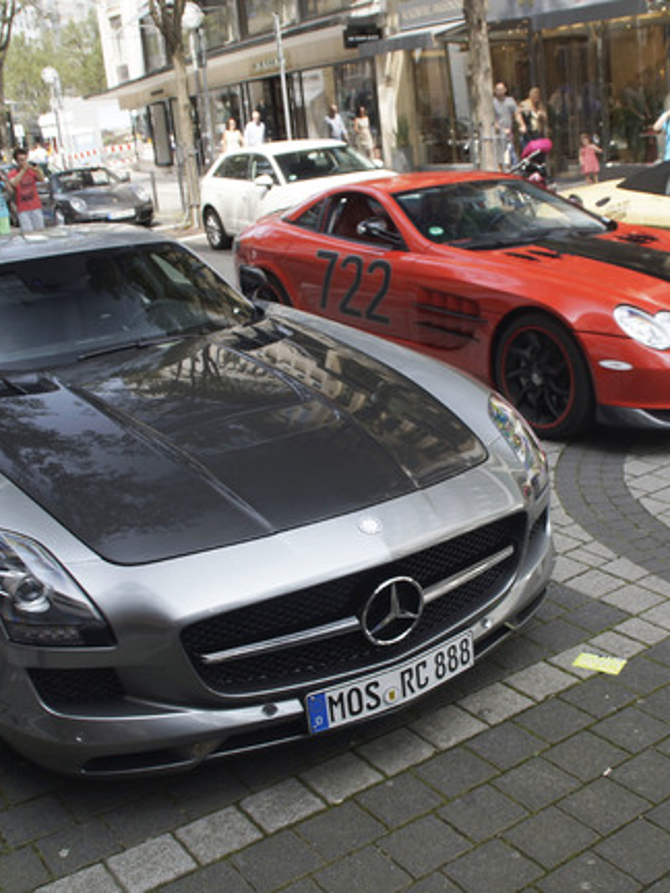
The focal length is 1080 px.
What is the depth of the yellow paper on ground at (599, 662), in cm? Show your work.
Edges: (574, 659), (623, 668)
Physical size ≈ 18.2 cm
Apparent size = √((623 − 574)² + (668 − 659)²) = 50 px
Depth = focal length × physical size / apparent size = 1080 × 18.2 / 50 = 393.1 cm
